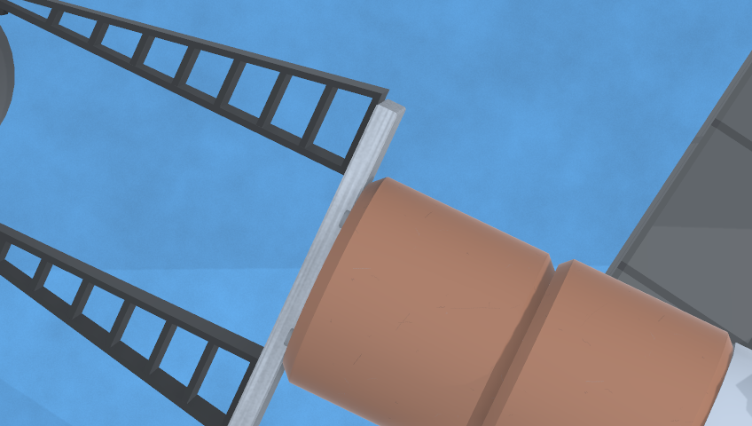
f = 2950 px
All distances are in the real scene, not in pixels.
Give an estimate of the distance between the spot at pixel (108, 148) and the spot at pixel (27, 14).
111.8 centimetres.

Give an estimate of the distance between the spot at pixel (483, 347) and the spot at pixel (513, 82).
115.3 centimetres.

Give an estimate of the distance between the spot at pixel (495, 357) and the spot at pixel (165, 380).
9.5 centimetres.

Find the depth of the spot at pixel (27, 14).
77.0 centimetres.

From where this photo was taken, how far away is the spot at pixel (165, 380)?
78.0 centimetres.

Give me the range from the camera to the spot at pixel (513, 82).
188.5 centimetres.

